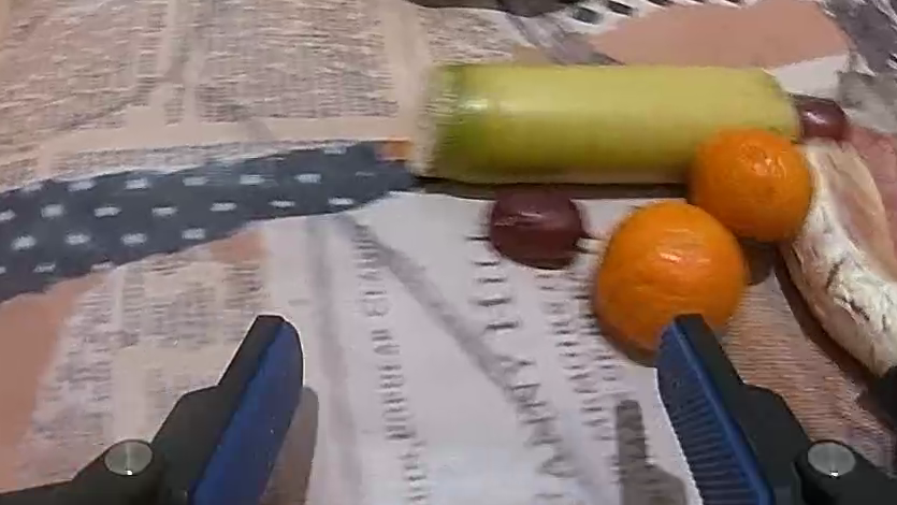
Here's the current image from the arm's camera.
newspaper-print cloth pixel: (225, 66)
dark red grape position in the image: (536, 226)
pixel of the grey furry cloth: Grey furry cloth not found
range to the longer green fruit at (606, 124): 17.6 cm
